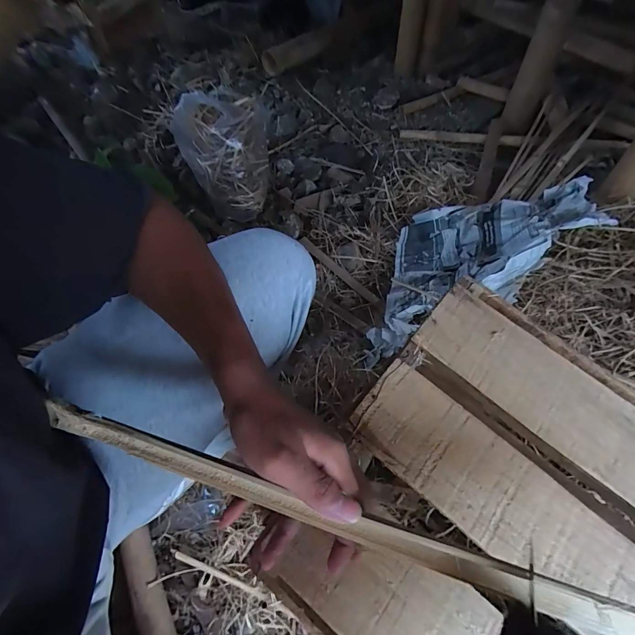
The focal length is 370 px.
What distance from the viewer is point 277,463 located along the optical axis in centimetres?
23.5

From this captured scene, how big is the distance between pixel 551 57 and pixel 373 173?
63.9cm

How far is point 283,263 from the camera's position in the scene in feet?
1.39

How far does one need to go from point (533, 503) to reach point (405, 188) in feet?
3.08

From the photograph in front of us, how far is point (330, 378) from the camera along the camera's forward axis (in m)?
0.72

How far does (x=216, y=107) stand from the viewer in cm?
90.3

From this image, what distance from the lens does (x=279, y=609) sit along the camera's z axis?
59.9 centimetres

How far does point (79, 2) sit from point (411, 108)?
1.36 m

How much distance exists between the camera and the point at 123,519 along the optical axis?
420 mm

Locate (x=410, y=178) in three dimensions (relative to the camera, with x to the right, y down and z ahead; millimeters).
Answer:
(277, -415, 1097)

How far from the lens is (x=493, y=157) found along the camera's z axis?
3.940ft

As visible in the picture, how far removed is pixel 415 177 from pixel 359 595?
1.05 meters

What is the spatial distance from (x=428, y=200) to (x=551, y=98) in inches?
23.51

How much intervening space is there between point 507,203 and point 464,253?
0.574 ft

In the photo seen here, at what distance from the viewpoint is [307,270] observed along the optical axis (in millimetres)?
441

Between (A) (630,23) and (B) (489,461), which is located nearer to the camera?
(B) (489,461)

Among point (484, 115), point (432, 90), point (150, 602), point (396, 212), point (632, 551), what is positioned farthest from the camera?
point (432, 90)

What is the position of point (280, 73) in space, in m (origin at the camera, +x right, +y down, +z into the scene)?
(-0.150, -0.997, 1.499)

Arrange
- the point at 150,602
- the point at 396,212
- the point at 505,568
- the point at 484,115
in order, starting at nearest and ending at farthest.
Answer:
the point at 505,568
the point at 150,602
the point at 396,212
the point at 484,115

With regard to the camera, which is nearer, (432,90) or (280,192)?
(280,192)

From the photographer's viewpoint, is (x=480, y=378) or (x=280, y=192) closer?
(x=480, y=378)

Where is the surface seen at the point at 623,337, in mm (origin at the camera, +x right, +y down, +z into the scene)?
(632, 41, 756)

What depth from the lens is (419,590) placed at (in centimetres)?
29.0
